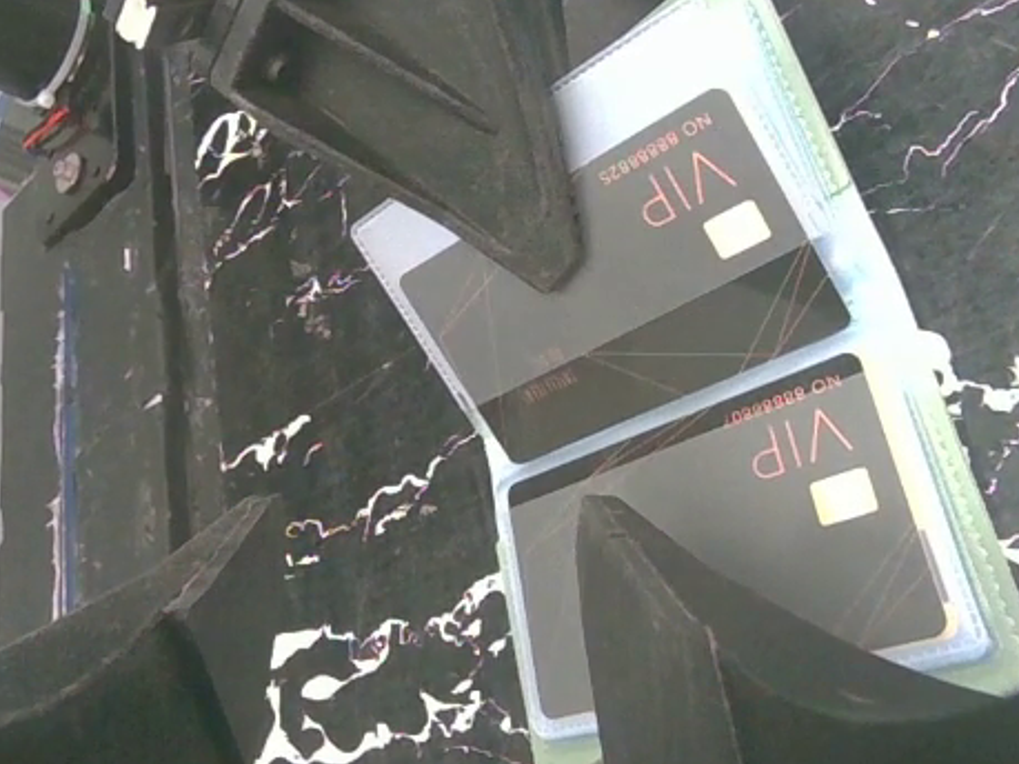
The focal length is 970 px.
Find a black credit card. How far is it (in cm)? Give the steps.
Position in the image: (698, 296)
Edges: (463, 382), (786, 204)
Size in the image = √((786 - 463)² + (382 - 204)²) = 369 px
Real size ≈ 8.1 cm
Distance = focal length × real size / size in the image = 970 × 8.1 / 369 = 21.3 cm
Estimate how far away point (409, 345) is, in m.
0.276
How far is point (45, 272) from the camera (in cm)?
45.0
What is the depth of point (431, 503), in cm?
25.6
